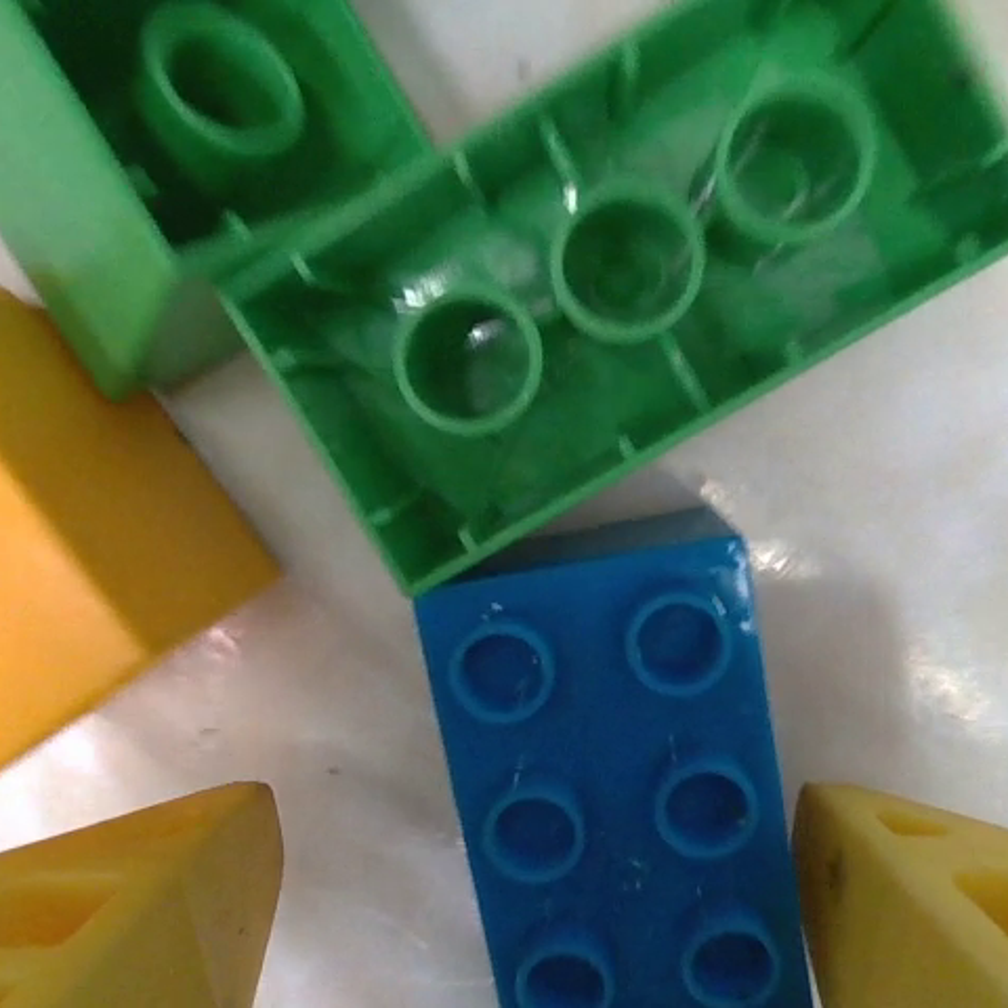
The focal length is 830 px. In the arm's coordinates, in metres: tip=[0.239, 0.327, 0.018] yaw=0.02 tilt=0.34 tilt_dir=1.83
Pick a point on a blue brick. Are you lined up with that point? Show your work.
Blue brick: pixel (599, 681)
Where the gripper would land: (537, 825)
Error right in the image ≈ 0.006 m
Error up in the image ≈ 0.021 m
Image right, in the arm's axes = (cos(yaw), sin(yaw)) = (cos(0.02), sin(0.02)) = (1.000, 0.020)
Image up, in the arm's axes = (-sin(yaw), cos(yaw)) = (-0.020, 1.000)
Move = error right * image right + error up * image up = 0.006 * (1.000, 0.020) + 0.021 * (-0.020, 1.000) = (0.006, 0.021) m
Goal = tip + move = (0.239, 0.327) + (0.006, 0.021) = (0.245, 0.348) m
Length of the move = sqrt(0.006^2 + 0.021^2) = 0.022 m
Lined up (within 0.02 m)? 0.022 >= 0.02, so no
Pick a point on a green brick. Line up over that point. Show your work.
Green brick: pixel (763, 177)
Where the gripper would land: (537, 825)
Error right in the image ≈ 0.023 m
Error up in the image ≈ 0.070 m
Image right, in the arm's axes = (cos(yaw), sin(yaw)) = (cos(0.02), sin(0.02)) = (1.000, 0.020)
Image up, in the arm's axes = (-sin(yaw), cos(yaw)) = (-0.020, 1.000)
Move = error right * image right + error up * image up = 0.023 * (1.000, 0.020) + 0.070 * (-0.020, 1.000) = (0.022, 0.070) m
Goal = tip + move = (0.239, 0.327) + (0.022, 0.070) = (0.261, 0.397) m
Length of the move = sqrt(0.022^2 + 0.070^2) = 0.073 m
Lined up already (within 0.02 m)? 0.073 >= 0.02, so no
